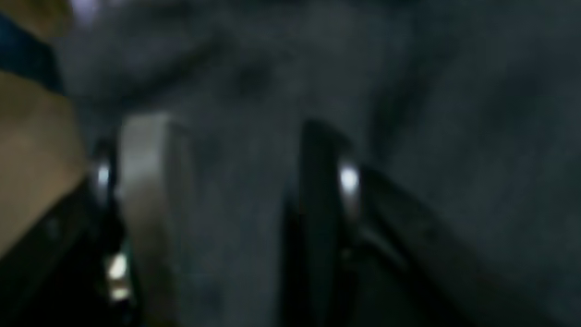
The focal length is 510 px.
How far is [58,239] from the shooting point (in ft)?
0.248

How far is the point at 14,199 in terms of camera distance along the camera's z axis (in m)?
1.305

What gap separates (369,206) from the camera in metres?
0.087

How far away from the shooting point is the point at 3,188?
1.325m

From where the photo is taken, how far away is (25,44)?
0.960 m

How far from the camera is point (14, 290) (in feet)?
0.210
